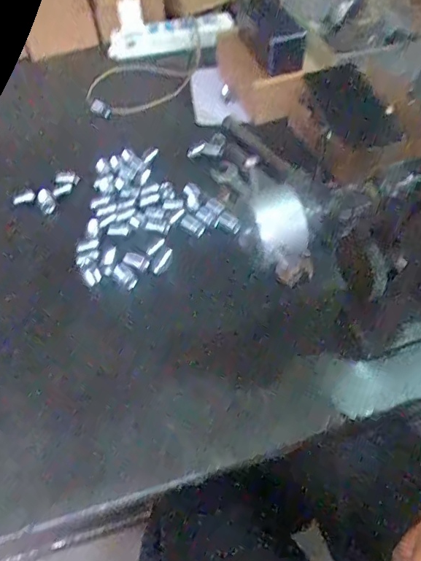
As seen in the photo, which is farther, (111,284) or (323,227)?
(111,284)

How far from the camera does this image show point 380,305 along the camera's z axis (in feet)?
1.41

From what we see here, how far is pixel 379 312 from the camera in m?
0.43

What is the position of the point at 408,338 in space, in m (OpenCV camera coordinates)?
(0.181, 0.053, 0.429)

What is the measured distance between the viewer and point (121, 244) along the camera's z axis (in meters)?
0.51

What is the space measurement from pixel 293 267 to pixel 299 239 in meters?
0.03

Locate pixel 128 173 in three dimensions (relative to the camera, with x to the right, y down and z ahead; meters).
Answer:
(-0.101, -0.132, 0.580)

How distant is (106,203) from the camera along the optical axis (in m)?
0.55

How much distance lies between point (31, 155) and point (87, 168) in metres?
0.09

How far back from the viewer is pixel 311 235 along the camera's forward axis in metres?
0.44

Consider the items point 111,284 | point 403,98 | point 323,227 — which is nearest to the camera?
point 323,227

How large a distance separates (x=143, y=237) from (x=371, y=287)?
9.57 inches

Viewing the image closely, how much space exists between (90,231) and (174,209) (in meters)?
0.10

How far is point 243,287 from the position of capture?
46.9cm

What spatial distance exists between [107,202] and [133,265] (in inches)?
3.90

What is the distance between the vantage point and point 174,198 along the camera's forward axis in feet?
1.82

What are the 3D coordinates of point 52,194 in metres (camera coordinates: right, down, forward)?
(-0.197, -0.108, 0.587)

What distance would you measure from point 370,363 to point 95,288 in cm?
28.5

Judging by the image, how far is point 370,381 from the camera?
0.42 metres

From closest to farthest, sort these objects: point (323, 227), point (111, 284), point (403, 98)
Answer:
point (323, 227) < point (111, 284) < point (403, 98)

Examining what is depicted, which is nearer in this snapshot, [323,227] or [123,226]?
[323,227]

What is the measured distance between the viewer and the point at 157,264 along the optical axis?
0.50 m
